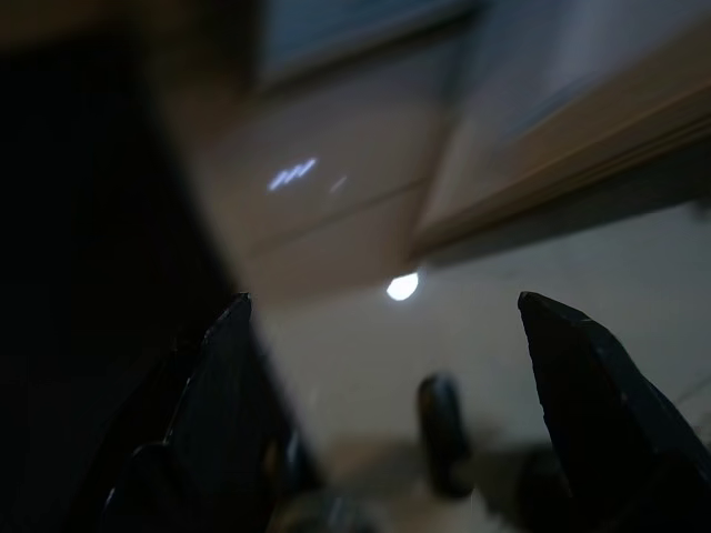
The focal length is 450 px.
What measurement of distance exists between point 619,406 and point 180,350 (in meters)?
0.076

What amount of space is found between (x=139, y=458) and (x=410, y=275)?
0.666 m

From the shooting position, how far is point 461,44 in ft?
2.847

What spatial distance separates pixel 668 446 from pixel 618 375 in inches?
0.50

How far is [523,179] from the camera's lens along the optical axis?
16.43 inches

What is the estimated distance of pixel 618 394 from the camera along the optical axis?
0.072 m

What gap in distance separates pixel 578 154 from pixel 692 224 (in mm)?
745

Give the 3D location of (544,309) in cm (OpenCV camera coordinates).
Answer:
(4.2, 0.9, 10.0)

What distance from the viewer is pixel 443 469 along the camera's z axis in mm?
685

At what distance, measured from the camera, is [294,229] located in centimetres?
69.1

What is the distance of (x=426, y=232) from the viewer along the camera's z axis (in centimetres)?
68.3

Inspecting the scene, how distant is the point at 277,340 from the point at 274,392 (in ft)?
0.251

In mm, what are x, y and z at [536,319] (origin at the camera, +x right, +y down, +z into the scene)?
(41, 12, 103)

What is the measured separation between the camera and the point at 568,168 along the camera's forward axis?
0.351 m

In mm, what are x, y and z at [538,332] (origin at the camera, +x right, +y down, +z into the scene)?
(40, 14, 101)

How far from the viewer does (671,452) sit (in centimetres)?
6.4

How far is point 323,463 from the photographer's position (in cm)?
66.5
